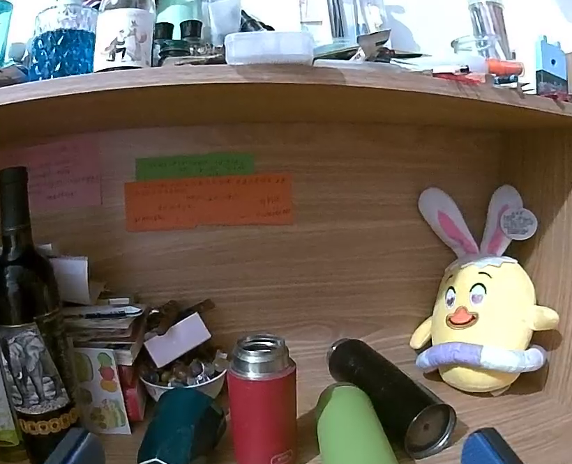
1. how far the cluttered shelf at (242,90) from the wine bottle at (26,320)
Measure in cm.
I'd say 26.2 cm.
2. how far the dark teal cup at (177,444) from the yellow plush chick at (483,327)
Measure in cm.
I'd say 36.1 cm.
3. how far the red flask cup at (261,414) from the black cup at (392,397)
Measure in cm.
I'd say 14.3 cm.
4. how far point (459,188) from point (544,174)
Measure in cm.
I'd say 13.1 cm.
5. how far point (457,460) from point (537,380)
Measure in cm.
I'd say 22.4 cm.
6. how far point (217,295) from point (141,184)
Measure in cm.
I'd say 17.0 cm.
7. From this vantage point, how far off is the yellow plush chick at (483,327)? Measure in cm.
It's 45.7 cm away.
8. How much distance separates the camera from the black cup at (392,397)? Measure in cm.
39.5 cm or so.
